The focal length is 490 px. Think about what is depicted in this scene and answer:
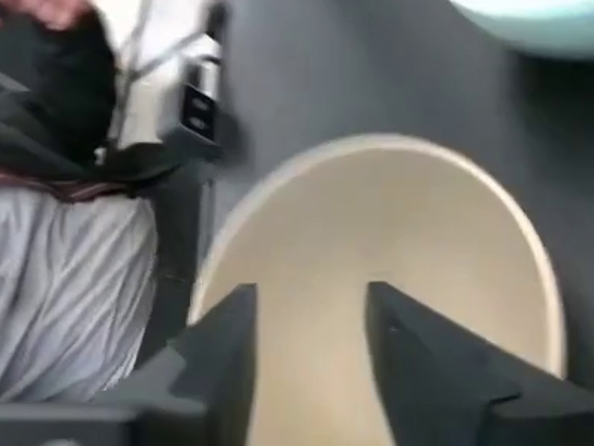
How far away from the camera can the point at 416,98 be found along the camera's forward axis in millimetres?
290

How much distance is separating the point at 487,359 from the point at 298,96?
30.7 cm

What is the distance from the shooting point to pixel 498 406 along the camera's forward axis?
59 mm

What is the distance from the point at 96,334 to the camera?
0.597m

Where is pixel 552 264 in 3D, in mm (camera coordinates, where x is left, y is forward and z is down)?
(-110, 217, 18)

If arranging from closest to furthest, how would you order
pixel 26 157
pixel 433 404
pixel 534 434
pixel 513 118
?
pixel 534 434 → pixel 433 404 → pixel 513 118 → pixel 26 157

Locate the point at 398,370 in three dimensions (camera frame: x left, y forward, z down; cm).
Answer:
(-1.8, 8.7, 2.6)

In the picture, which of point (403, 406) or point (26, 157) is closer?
point (403, 406)

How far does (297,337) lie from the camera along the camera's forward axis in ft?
0.806

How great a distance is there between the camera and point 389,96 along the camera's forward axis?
30.3cm

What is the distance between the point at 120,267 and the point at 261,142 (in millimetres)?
363

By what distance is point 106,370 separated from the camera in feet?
1.998

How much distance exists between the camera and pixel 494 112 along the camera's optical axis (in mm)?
256

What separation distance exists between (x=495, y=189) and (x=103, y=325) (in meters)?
0.563

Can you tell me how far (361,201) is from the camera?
227 mm

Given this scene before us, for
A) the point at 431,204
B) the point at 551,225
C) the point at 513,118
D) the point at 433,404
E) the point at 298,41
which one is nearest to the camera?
the point at 433,404

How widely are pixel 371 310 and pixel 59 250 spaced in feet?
1.952

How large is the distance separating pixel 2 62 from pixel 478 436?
2.662 meters

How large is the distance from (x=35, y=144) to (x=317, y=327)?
58.3 centimetres

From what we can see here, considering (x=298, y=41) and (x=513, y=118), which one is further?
(x=298, y=41)

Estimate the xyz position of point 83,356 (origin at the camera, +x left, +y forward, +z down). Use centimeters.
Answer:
(26.9, 58.8, 16.8)

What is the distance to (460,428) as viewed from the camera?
0.067 m

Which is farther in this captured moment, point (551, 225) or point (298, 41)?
point (298, 41)
